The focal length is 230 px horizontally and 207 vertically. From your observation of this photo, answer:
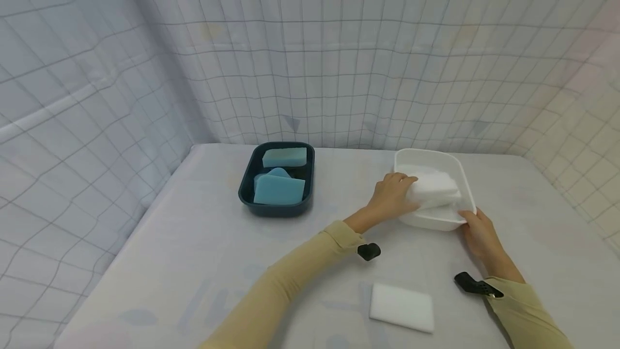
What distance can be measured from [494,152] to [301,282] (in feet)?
2.485

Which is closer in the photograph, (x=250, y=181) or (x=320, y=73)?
(x=250, y=181)

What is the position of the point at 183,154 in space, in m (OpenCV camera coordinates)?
(-0.396, -0.065, 0.674)

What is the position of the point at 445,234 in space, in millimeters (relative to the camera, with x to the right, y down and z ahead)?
(273, 144, 504)

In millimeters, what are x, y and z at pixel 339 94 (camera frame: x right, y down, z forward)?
(55, -249, 647)

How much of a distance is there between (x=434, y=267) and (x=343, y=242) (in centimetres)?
21.5

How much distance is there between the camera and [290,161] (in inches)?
21.60

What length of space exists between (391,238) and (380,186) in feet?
0.424

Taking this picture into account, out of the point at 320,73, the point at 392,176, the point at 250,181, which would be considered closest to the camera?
the point at 392,176

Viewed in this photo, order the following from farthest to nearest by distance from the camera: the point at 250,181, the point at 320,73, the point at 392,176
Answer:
the point at 320,73 → the point at 250,181 → the point at 392,176

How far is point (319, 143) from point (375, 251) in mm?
455

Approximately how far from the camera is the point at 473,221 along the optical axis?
1.471 feet

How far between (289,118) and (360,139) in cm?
24.9

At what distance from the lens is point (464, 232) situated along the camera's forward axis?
0.504 meters

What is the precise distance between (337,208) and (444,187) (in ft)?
0.796

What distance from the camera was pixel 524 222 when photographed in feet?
1.714

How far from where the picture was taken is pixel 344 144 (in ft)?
2.555

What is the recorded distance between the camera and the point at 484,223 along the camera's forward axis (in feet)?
1.486

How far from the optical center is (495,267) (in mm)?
405

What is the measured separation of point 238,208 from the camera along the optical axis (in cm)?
55.7

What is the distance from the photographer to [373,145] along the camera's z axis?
0.790 m
